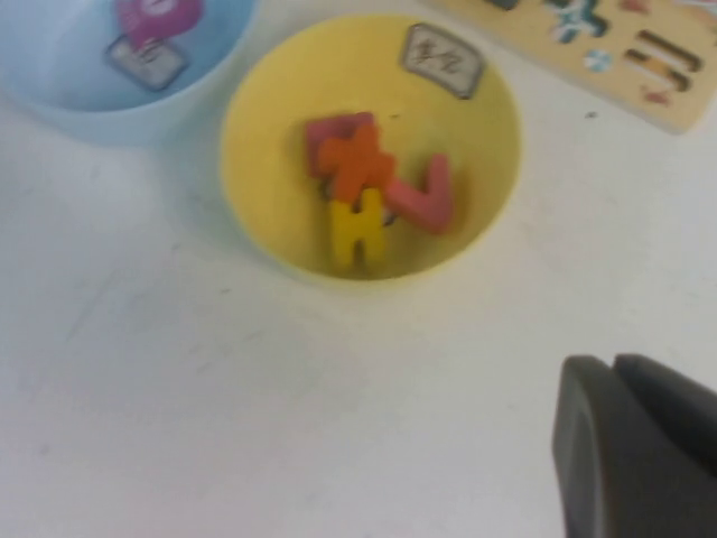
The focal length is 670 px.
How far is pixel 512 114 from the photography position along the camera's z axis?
0.274 meters

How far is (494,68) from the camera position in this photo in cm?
27.8

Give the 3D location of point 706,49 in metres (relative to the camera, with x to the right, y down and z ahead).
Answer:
(0.176, -0.112, 0.335)

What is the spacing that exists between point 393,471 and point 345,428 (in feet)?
0.083

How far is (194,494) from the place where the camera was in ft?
0.868

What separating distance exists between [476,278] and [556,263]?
0.036 meters

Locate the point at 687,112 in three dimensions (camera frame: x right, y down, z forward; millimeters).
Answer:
(161, -78, 325)

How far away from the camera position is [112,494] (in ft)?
0.867

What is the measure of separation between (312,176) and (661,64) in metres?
0.180

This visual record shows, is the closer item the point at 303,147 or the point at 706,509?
the point at 706,509

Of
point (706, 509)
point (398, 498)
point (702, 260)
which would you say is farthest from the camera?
point (702, 260)

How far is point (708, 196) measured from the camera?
1.026ft

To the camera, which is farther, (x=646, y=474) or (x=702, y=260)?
(x=702, y=260)

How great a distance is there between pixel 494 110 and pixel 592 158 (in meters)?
0.065

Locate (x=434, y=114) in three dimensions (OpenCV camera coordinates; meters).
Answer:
(0.039, -0.075, 0.313)

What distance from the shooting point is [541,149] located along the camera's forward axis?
0.320 metres

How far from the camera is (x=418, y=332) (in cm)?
28.9

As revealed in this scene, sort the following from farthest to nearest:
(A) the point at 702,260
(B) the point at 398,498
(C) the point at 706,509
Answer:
(A) the point at 702,260, (B) the point at 398,498, (C) the point at 706,509

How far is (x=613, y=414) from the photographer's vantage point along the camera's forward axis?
0.091m

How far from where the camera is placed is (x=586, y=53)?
0.334m

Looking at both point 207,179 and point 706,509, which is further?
point 207,179

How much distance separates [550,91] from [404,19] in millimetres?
90

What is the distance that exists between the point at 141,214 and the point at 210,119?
56 millimetres
